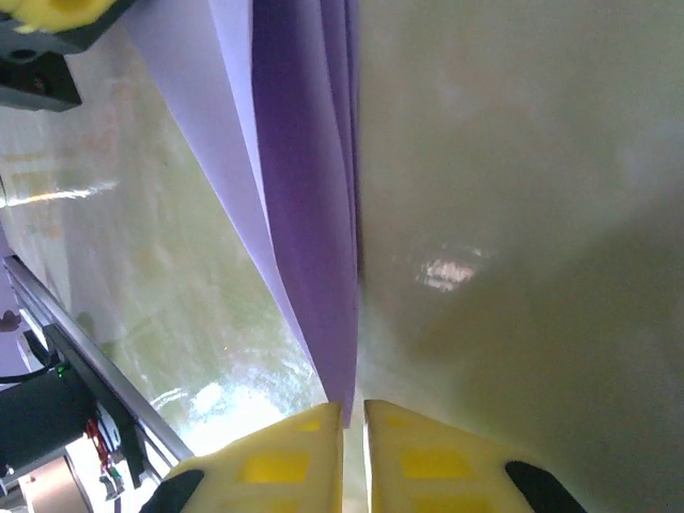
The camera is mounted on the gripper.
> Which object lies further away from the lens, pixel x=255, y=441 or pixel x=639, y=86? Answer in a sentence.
Pixel x=255, y=441 lies farther out.
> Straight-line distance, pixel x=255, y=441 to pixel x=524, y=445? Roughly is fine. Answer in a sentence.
They're about 0.05 meters apart.
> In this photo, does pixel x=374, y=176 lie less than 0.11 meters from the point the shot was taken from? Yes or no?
yes
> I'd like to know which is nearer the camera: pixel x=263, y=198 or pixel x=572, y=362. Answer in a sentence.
That's pixel x=572, y=362.
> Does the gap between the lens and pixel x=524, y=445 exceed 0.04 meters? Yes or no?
yes
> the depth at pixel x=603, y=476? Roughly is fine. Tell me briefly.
Looks like 0.07 meters.
